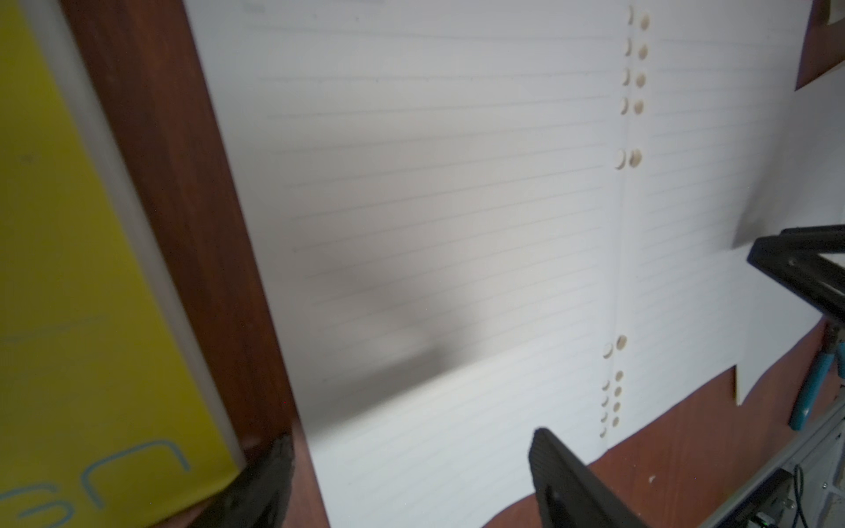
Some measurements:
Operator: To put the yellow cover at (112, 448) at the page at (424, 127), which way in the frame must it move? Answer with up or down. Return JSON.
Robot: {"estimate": "up"}
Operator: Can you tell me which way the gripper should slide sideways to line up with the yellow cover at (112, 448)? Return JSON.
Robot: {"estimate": "left"}
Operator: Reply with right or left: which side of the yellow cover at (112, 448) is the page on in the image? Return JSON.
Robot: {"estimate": "right"}
